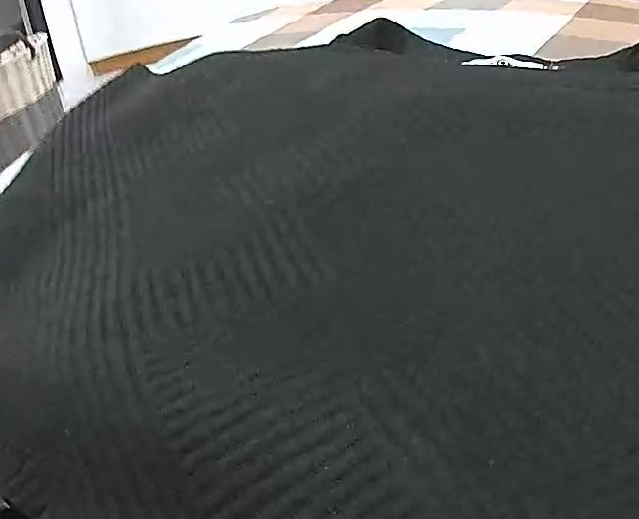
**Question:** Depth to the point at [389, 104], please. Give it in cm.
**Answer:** 28.3 cm.

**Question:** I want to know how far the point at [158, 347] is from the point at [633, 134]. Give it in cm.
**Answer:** Estimated: 19.7 cm.

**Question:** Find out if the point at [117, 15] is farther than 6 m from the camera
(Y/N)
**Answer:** N.

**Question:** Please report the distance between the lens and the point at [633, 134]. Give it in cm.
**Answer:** Its depth is about 22.3 cm.

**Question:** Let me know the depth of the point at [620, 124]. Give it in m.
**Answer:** The point at [620, 124] sits about 0.231 m away.

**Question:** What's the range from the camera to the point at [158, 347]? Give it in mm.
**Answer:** Estimated at 176 mm.

